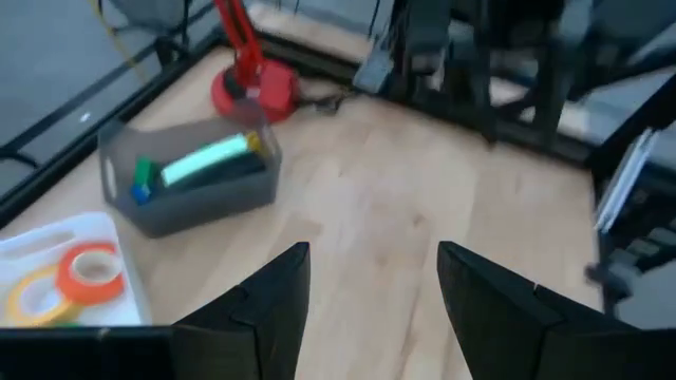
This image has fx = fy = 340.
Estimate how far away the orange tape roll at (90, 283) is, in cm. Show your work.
True size ≈ 6.4 cm
Opposite edges: (87, 242), (91, 304)
Size in pixels = √((91 − 87)² + (304 − 242)²) = 62 px
Depth = focal length × true size / size in pixels = 340 × 6.4 / 62 = 35.1 cm
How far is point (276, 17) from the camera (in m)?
0.73
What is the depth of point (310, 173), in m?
0.51
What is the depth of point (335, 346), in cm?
37.1
